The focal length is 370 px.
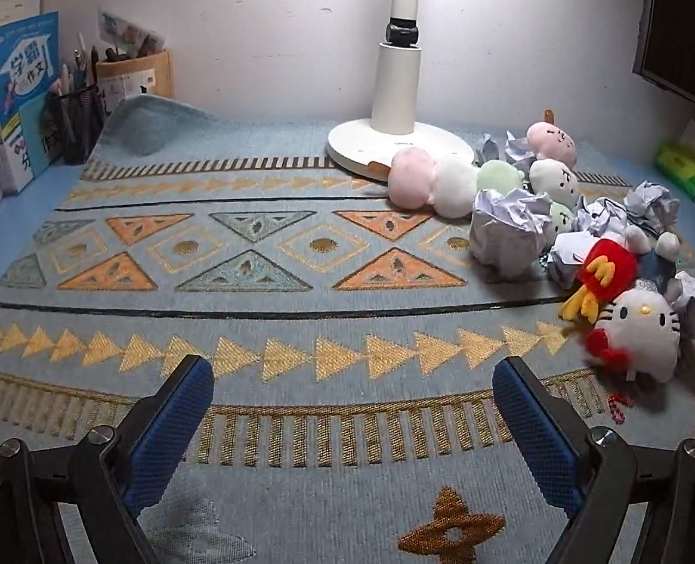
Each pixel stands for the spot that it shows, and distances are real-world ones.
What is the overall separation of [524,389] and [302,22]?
1.413ft

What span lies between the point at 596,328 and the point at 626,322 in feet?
0.068

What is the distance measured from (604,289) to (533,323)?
0.049m

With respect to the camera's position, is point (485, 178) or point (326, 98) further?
point (326, 98)

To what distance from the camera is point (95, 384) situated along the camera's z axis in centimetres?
15.5

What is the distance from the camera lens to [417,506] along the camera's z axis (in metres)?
0.128

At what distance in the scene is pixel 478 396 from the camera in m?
0.167

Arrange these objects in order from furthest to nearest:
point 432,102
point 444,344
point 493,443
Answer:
1. point 432,102
2. point 444,344
3. point 493,443

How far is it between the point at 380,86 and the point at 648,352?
1.133 feet

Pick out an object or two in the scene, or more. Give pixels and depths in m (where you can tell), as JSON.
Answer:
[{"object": "plush dango skewer", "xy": [441, 178], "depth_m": 0.276}, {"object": "white cat plush", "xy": [643, 330], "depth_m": 0.149}, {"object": "white lamp", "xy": [402, 139]}]

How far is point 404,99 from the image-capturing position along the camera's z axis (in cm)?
35.4

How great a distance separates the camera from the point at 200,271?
0.225 meters

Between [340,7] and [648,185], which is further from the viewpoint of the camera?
[340,7]

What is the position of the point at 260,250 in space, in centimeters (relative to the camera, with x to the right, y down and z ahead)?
(-5.9, -2.1, 24.4)

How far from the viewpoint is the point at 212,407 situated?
15.6cm

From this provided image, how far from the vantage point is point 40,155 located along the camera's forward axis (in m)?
0.330

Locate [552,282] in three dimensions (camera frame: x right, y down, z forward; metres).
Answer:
(0.145, 0.003, 0.233)

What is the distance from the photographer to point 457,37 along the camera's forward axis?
0.366 meters
